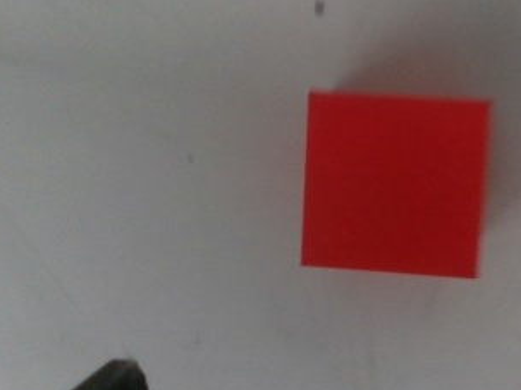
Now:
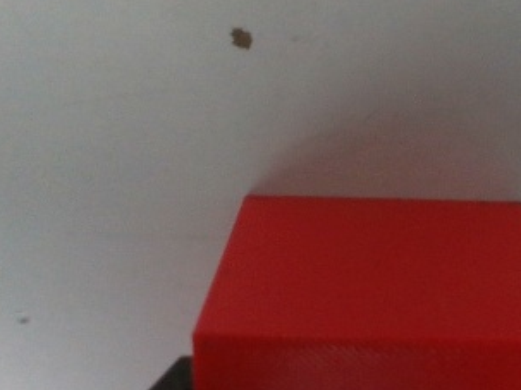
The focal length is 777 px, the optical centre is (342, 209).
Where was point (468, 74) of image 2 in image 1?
[445, 27]
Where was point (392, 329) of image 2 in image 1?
[391, 102]
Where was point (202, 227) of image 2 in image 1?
[291, 110]
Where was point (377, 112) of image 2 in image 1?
[394, 46]
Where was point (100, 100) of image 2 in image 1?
[244, 32]
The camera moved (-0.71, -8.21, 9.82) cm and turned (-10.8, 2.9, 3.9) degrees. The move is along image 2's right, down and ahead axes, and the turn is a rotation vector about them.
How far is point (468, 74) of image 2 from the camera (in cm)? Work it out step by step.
Match in image 1: (445, 27)
Lens distortion: small
Without the rotation = (445, 27) rotated by (10.8, -2.9, -3.9) degrees = (392, -141)
Disparity in y = -141 − 74 = -215 px
Pixels from centre = -141 − 209 = -350 px
Depth = (focal length × move down − pixels from centre × move ahead) ÷ disparity = (777 × (-8.21) − (-350) × 9.82) ÷ (-215) = (-6379.17 − (-3437)) ÷ (-215) = -2942.17 ÷ (-215) = 13.7 cm
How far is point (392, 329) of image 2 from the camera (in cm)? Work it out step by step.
Match in image 1: (391, 102)
Lens distortion: small
Without the rotation = (391, 102) rotated by (10.8, -2.9, -3.9) degrees = (340, -55)
Disparity in y = -55 − 329 = -384 px
Pixels from centre = -55 − 209 = -264 px
Depth = (focal length × move down − pixels from centre × move ahead) ÷ disparity = (777 × (-8.21) − (-264) × 9.82) ÷ (-384) = (-6379.17 − (-2592.48)) ÷ (-384) = -3786.69 ÷ (-384) = 9.9 cm
